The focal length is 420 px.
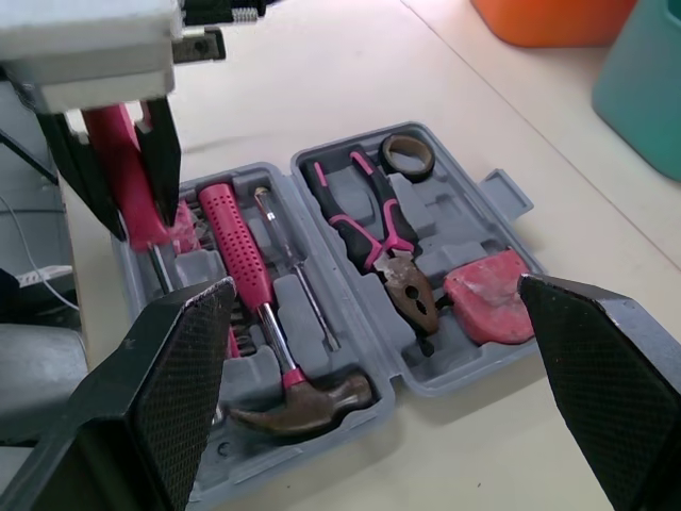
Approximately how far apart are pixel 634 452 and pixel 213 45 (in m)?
0.208

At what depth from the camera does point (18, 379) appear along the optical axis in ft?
1.119

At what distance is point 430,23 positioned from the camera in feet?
1.531

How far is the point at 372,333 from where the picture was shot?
0.241 metres

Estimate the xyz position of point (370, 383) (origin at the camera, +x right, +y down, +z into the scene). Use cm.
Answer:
(1.6, 6.9, 22.9)

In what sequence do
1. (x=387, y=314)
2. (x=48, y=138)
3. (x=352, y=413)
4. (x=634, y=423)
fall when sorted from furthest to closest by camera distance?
(x=387, y=314) → (x=352, y=413) → (x=48, y=138) → (x=634, y=423)

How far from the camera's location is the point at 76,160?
177 millimetres

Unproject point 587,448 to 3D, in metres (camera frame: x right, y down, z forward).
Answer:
(0.045, 0.035, 0.076)

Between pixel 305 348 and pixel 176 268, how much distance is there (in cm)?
9.8

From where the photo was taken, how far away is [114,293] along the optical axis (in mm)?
264

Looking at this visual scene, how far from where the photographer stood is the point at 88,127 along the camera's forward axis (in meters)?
0.182

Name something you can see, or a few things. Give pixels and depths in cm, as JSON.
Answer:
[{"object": "tape roll", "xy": [409, 154], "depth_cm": 33.7}, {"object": "pink-handled hammer", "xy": [302, 399], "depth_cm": 22.0}, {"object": "pink tape measure", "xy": [487, 294], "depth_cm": 25.7}]

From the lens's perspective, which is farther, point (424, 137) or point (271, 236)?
point (424, 137)

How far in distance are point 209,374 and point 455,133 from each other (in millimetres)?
336

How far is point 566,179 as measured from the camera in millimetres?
343

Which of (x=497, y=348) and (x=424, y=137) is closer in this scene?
(x=497, y=348)

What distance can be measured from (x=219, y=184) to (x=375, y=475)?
0.212 metres

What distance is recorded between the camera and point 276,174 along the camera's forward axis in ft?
0.998
